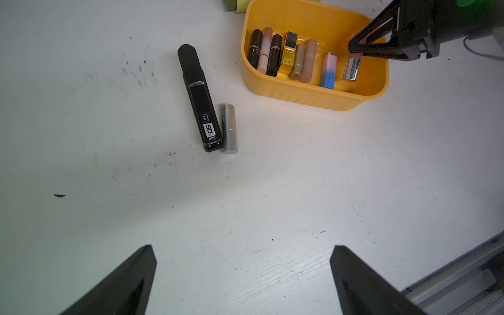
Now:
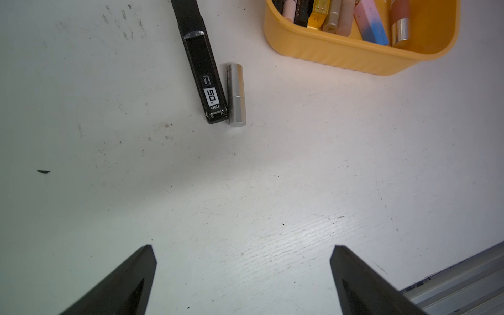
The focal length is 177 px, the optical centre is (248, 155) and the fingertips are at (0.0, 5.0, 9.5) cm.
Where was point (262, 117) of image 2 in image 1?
[251, 146]
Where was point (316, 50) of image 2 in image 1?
[284, 92]
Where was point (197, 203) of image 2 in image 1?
[195, 221]
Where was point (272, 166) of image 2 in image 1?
[261, 187]
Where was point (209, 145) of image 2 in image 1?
[207, 170]
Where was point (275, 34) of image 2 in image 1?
[252, 81]
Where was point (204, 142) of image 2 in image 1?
[202, 167]
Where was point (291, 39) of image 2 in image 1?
[263, 84]
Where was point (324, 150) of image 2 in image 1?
[304, 172]
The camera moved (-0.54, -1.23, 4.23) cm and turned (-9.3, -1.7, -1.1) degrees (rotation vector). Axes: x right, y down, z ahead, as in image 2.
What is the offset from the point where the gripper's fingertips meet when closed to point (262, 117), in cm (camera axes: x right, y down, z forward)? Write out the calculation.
Match in image 1: (251, 146)
Lens distortion: small
With the camera's turn undone = (251, 146) rotated by (9.3, 1.7, 1.1) degrees = (257, 117)
Disparity in x = 257 - 262 = -5 px, too small to triangulate
Depth ≈ 25.1 cm
Right of the camera ≈ 1.9 cm
Down from the camera ≈ -5.0 cm
Offset = (right, down, depth) - fingertips = (1.9, -5.0, 25.1) - (0.0, 5.0, 9.5) = (1.9, -10.0, 15.6) cm
If I closed now, would that point be between the fingertips? no
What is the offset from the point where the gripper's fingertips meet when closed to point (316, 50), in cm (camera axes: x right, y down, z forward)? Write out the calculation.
Match in image 1: (284, 92)
Lens distortion: small, but non-square pixels can throw off triangulation
Depth ≈ 23.4 cm
Right of the camera ≈ 8.9 cm
Down from the camera ≈ -13.0 cm
Offset = (right, down, depth) - fingertips = (8.9, -13.0, 23.4) - (0.0, 5.0, 9.5) = (8.9, -18.0, 13.9) cm
If I closed now, would that point be between the fingertips? no
